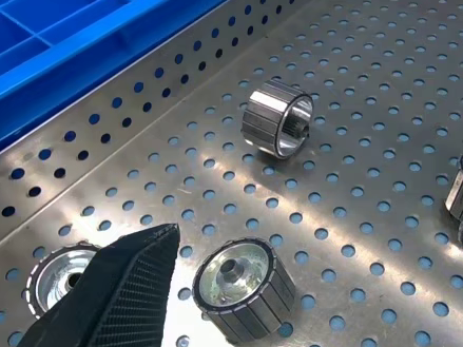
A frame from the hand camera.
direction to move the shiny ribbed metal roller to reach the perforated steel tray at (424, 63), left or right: right
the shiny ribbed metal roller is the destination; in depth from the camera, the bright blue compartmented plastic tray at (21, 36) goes closer
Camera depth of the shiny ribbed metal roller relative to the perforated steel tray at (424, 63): closer.
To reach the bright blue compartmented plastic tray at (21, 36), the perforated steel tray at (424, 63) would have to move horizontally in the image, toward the left.
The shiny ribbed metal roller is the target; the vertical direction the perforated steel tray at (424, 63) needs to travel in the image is down.
